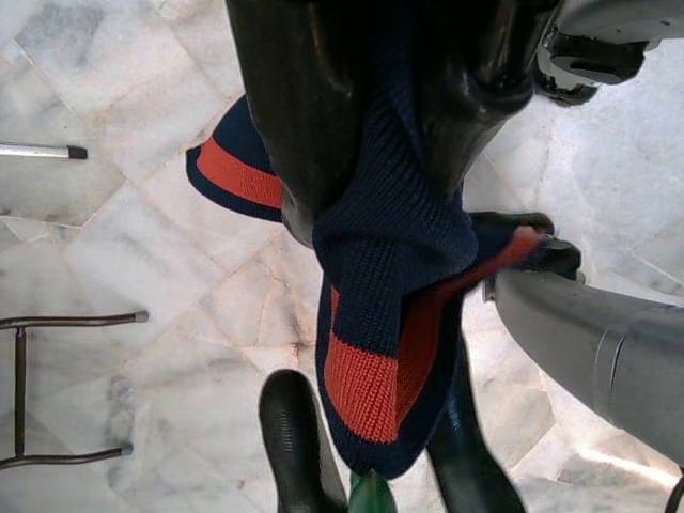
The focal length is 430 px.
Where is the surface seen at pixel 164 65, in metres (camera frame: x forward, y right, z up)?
(0.782, -0.329, 0.373)

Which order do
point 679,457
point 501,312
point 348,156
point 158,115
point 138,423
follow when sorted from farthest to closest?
point 138,423 > point 158,115 > point 501,312 > point 679,457 > point 348,156

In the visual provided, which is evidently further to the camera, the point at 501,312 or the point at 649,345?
the point at 501,312

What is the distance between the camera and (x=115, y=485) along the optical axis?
1.127 meters

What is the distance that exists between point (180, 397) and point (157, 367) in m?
0.090

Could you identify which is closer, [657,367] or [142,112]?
[657,367]

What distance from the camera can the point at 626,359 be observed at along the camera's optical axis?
0.839 feet

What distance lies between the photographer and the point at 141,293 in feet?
3.059

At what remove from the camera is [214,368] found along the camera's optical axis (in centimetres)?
96.5

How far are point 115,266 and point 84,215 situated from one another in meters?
0.124

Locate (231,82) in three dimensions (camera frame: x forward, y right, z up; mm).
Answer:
(773, -201, 337)

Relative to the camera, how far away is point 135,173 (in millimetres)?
853

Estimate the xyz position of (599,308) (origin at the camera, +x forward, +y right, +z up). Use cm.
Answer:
(29.7, 18.3, -3.0)

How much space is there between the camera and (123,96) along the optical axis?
0.810 m

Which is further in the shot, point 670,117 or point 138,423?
point 138,423

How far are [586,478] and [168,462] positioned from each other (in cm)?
98.8

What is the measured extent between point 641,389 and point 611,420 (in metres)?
0.043

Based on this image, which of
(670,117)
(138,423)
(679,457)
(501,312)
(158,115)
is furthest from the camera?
(138,423)

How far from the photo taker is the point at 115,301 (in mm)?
948

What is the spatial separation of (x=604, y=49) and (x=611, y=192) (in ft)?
1.377

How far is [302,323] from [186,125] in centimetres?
45.7

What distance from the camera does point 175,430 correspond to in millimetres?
1038

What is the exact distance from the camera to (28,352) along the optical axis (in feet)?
3.353
